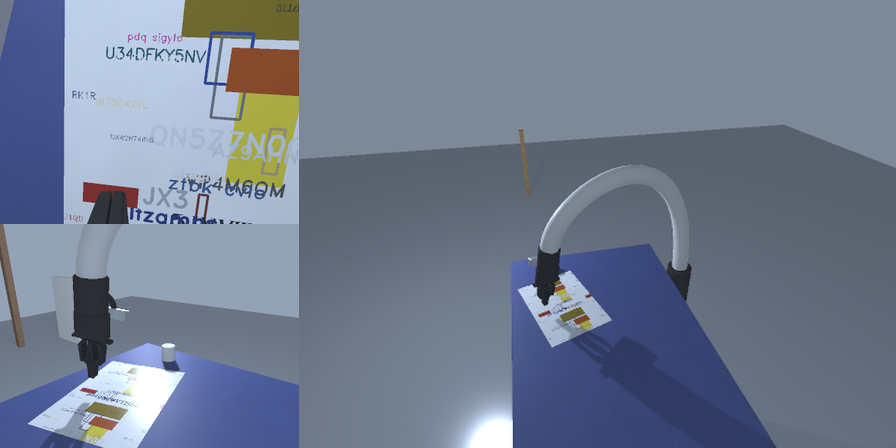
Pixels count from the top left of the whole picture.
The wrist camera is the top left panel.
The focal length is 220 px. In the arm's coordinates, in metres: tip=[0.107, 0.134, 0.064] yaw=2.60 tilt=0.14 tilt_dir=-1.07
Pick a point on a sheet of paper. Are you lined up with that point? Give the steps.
Sheet of paper: pixel (222, 125)
Going straight down, the gripper lands at: (122, 183)
Gap right in the image ≈ 0.064 m
Gap up in the image ≈ 0.042 m
Image right, in the arm's axes = (cos(yaw), sin(yaw)) = (cos(2.60), sin(2.60)) = (-0.857, 0.516)
Image up, in the arm's axes = (-sin(yaw), cos(yaw)) = (-0.516, -0.857)
Move = gap right * image right + gap up * image up = 0.064 * (-0.857, 0.516) + 0.042 * (-0.516, -0.857) = (-0.077, -0.003) m
Target = tip + move = (0.107, 0.134) + (-0.077, -0.003) = (0.030, 0.131) m
Length of the move = sqrt((-0.077)^2 + (-0.003)^2) = 0.077 m
Lined up (within 0.02 m)? 0.077 >= 0.02, so no
